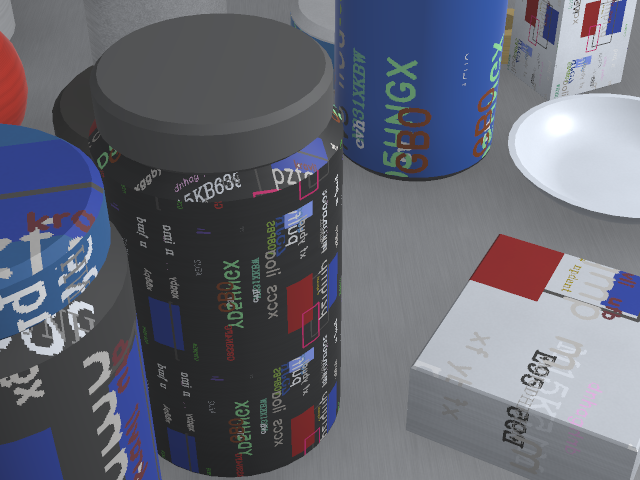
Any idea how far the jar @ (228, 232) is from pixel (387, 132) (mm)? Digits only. 194
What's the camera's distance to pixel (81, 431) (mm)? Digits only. 209
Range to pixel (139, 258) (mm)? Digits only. 280
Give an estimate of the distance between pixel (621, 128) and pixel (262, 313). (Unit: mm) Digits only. 263
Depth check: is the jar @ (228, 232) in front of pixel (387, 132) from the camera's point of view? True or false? true
